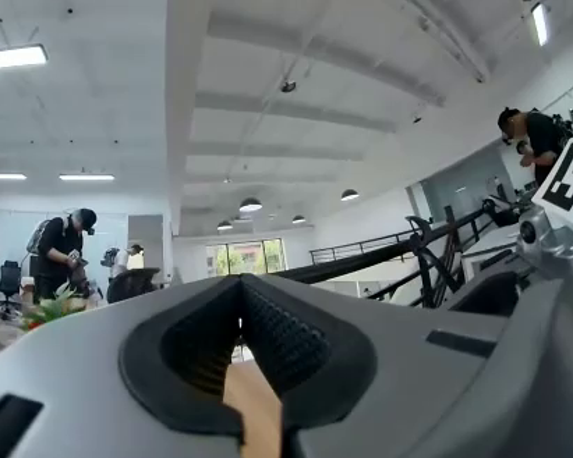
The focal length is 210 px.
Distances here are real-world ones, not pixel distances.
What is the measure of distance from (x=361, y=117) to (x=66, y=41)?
6.039 metres

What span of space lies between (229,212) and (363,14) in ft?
22.629

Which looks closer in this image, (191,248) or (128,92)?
(128,92)

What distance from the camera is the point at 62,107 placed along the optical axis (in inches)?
75.92

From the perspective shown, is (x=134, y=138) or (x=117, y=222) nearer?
(x=134, y=138)

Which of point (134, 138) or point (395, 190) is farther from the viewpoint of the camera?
point (395, 190)

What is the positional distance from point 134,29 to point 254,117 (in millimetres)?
2780

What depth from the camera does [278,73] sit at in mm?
2854

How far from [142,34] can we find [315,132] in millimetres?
4334

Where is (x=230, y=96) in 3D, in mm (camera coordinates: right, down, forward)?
(-926, -2334, 3140)

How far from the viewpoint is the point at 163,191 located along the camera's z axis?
5116mm

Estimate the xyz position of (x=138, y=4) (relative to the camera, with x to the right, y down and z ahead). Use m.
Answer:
(-1.519, -2.402, 1.078)

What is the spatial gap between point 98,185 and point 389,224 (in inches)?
339.59

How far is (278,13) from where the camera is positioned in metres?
1.737

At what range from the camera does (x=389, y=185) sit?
6.352 meters

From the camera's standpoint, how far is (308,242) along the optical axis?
8412 millimetres

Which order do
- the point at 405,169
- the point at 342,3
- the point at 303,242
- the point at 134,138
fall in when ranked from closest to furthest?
the point at 342,3 < the point at 134,138 < the point at 405,169 < the point at 303,242

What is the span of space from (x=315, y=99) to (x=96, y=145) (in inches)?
195.83

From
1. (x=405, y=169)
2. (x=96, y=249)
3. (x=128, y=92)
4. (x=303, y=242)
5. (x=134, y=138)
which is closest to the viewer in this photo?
(x=128, y=92)

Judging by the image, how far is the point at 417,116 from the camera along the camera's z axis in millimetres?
5022

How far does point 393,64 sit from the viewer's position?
9.824ft

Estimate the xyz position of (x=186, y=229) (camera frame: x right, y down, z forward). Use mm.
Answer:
(-3426, 105, 6809)

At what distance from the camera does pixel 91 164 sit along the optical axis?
3819mm
